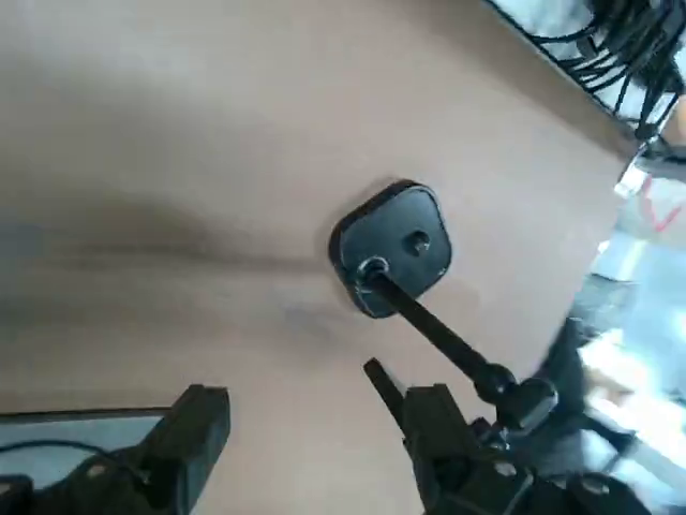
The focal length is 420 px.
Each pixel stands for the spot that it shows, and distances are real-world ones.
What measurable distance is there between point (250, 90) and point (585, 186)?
467mm

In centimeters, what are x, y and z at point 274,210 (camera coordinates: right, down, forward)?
(-6.1, -4.3, 35.3)

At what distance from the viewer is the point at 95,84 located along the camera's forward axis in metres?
0.26

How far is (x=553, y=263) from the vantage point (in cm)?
58.8

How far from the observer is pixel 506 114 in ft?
1.44

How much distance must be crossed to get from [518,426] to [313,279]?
0.22 meters

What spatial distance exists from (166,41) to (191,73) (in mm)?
23

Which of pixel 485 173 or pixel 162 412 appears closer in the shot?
pixel 162 412

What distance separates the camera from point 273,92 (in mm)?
316

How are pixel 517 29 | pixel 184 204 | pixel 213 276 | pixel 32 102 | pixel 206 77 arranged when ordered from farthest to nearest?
pixel 517 29, pixel 213 276, pixel 184 204, pixel 206 77, pixel 32 102

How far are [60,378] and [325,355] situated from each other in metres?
0.24

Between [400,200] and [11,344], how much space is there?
0.33 metres

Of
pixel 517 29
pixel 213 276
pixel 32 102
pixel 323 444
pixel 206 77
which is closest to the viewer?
pixel 32 102

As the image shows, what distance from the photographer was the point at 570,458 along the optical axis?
136.9 cm

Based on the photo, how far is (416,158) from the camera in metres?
0.40

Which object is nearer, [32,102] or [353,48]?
[32,102]

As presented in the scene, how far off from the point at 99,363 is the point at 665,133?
0.74 m

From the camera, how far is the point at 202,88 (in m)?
0.29

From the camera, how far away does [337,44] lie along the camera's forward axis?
325mm

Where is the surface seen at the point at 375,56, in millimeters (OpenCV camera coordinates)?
(24, -172, 344)

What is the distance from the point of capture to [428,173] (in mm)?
417

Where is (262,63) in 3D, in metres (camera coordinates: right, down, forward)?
(-0.062, -0.146, 0.304)

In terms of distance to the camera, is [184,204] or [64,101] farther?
[184,204]
